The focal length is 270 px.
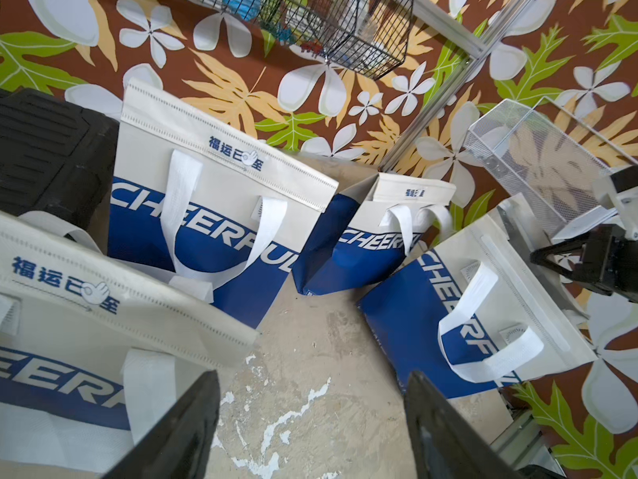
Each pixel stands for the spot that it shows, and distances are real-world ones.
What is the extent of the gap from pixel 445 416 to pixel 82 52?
2.131ft

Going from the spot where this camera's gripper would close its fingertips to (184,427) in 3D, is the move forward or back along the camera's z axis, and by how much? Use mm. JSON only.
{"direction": "back", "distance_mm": 26}

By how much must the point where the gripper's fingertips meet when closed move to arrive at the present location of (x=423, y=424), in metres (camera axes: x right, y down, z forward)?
(0.033, 0.004, -0.013)

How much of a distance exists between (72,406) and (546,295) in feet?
1.521

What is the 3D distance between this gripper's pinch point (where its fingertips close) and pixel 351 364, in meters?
0.414

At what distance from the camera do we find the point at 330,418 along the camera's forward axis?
1.349ft

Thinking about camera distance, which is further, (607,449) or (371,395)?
(607,449)

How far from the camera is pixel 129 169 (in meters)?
0.243

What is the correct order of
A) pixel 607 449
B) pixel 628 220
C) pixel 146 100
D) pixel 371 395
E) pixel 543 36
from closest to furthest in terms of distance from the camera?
pixel 146 100, pixel 628 220, pixel 371 395, pixel 607 449, pixel 543 36

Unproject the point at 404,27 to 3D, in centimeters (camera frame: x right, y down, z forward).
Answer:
(18.8, -43.6, 58.4)

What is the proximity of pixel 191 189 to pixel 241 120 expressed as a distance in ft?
1.499

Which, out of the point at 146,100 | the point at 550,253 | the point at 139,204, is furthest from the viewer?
the point at 550,253

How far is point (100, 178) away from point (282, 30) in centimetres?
32.6

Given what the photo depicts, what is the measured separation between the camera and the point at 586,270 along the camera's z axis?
0.313 m

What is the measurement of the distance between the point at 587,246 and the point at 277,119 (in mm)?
614

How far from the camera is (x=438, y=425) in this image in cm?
7.3

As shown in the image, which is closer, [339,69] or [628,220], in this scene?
[628,220]

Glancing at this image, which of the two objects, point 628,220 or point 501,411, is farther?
point 501,411

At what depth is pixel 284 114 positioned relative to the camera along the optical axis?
66.2 cm

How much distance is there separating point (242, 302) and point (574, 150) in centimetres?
69.8

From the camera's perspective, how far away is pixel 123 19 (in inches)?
16.41

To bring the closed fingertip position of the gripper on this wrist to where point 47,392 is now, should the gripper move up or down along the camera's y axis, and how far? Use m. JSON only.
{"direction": "down", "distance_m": 0.046}

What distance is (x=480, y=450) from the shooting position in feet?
0.207

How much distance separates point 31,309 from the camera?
0.462 ft

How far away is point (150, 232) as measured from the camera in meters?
0.284

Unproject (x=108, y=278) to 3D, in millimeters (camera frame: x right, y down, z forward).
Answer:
(-108, 19, 135)

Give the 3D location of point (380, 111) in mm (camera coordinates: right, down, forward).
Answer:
(173, -341, 760)
